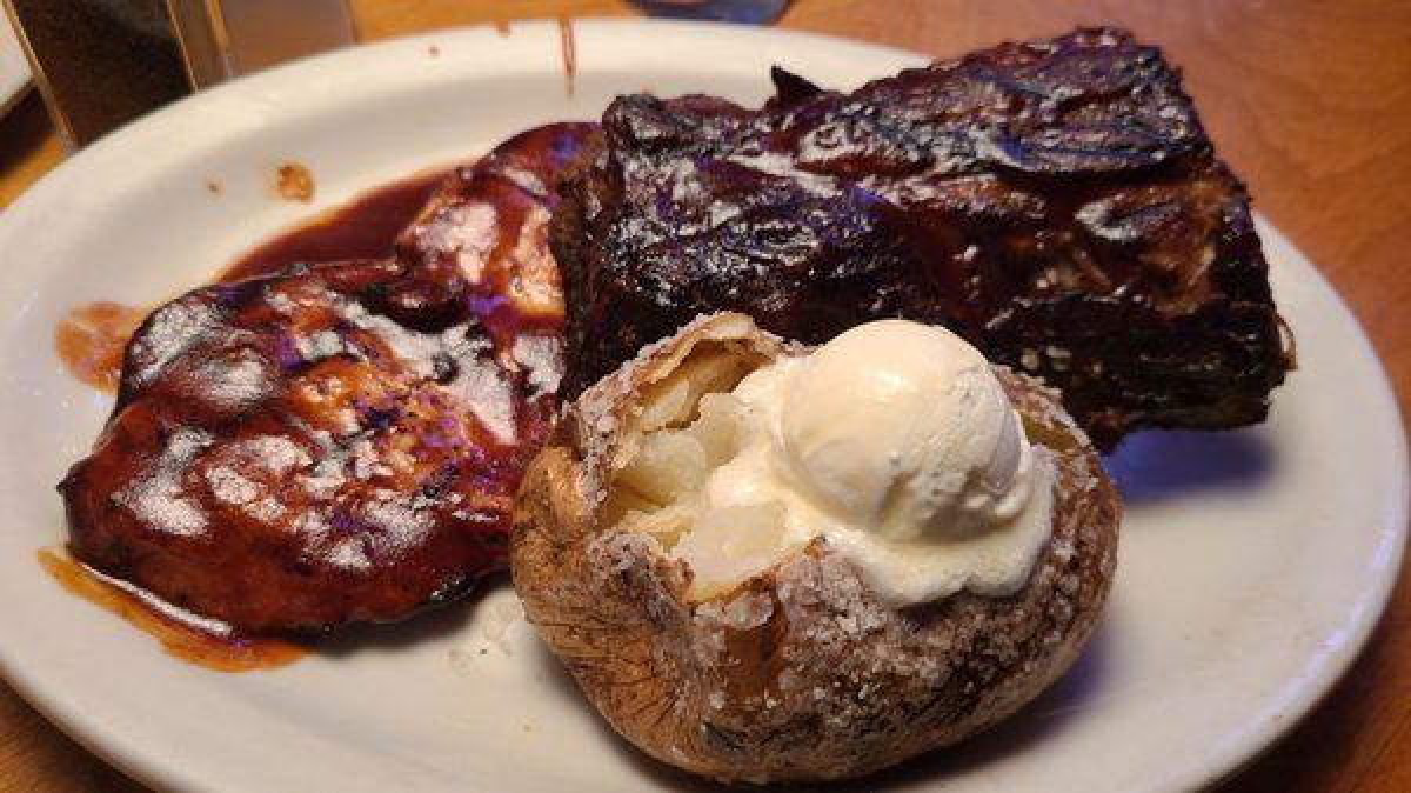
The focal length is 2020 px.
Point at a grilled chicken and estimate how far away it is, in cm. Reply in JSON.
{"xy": [337, 417], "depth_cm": 45.7}
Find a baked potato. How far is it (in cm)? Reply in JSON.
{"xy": [793, 610], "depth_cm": 38.1}
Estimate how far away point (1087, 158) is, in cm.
45.0
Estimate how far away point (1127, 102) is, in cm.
46.0
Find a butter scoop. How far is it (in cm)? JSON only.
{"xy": [904, 434], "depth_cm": 38.9}
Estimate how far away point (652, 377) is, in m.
0.407
